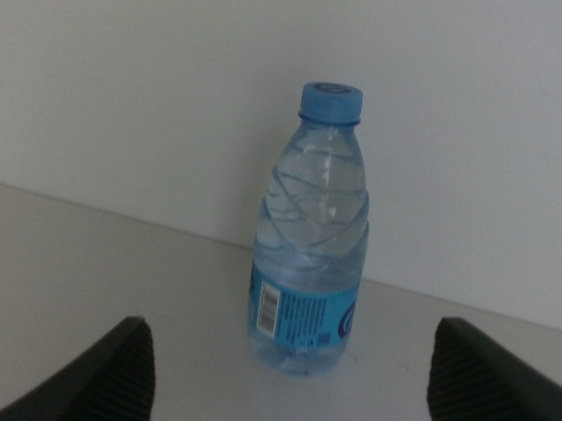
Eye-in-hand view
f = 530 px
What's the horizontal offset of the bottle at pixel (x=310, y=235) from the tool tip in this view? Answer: Estimate: 18 mm right.
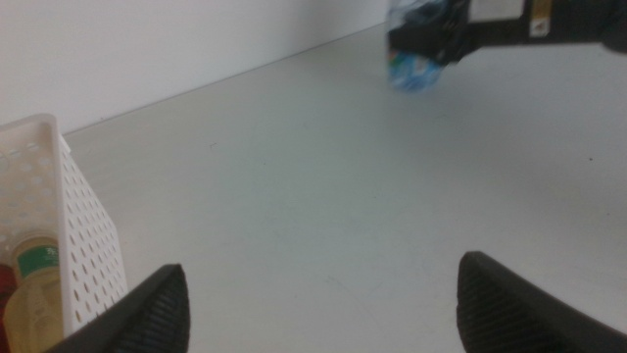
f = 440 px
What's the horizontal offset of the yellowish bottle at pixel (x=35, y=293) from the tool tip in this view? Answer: Estimate: 227 mm left.
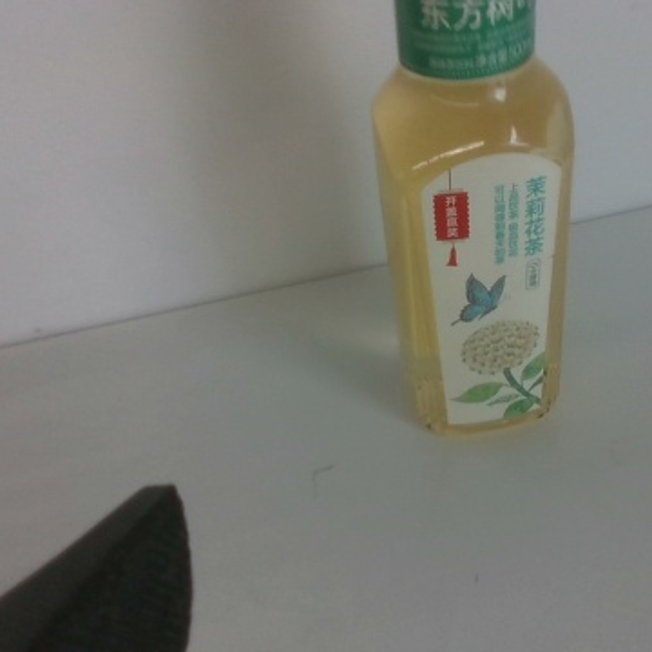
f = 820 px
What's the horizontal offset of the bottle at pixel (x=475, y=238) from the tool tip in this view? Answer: Estimate: 14 mm right.
